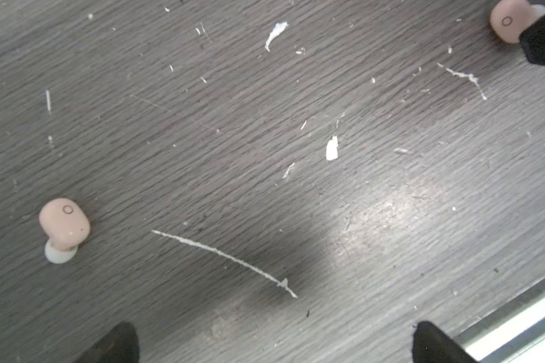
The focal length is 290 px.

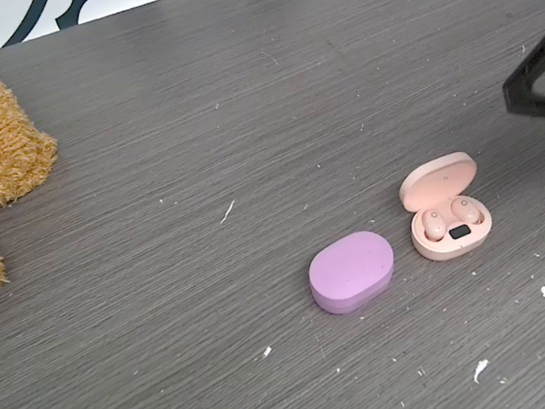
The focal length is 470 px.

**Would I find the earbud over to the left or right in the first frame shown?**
Left.

